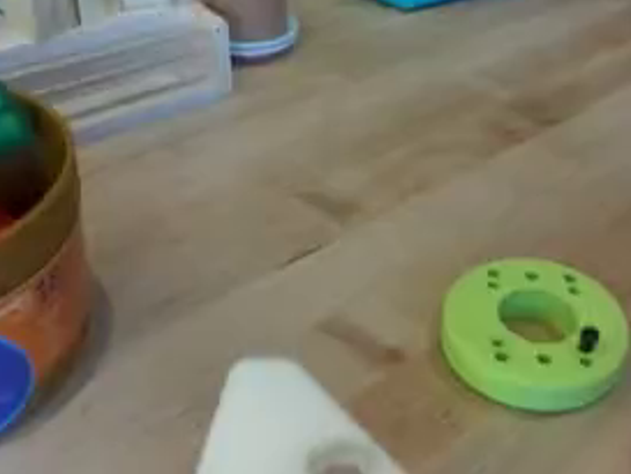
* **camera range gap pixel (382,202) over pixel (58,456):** 0.141 meters.
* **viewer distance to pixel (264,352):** 0.393 meters.
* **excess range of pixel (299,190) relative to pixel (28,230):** 0.189 meters.
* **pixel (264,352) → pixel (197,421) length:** 0.047 meters.
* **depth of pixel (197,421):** 0.361 meters.
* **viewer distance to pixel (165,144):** 0.533 meters.
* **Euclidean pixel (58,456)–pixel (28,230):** 0.097 meters.
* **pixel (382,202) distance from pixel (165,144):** 0.140 meters.
